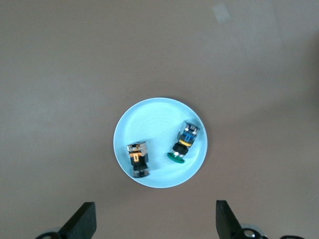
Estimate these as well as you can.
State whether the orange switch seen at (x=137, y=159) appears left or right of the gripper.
Confirmed: left.
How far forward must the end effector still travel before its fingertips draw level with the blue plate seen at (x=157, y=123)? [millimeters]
The blue plate seen at (x=157, y=123) is 249 millimeters ahead.
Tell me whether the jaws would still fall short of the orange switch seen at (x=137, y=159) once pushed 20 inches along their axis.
No.
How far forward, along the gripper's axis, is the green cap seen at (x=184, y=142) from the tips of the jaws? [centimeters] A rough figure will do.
Around 22 centimeters to go.
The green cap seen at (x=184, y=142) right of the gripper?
Yes.
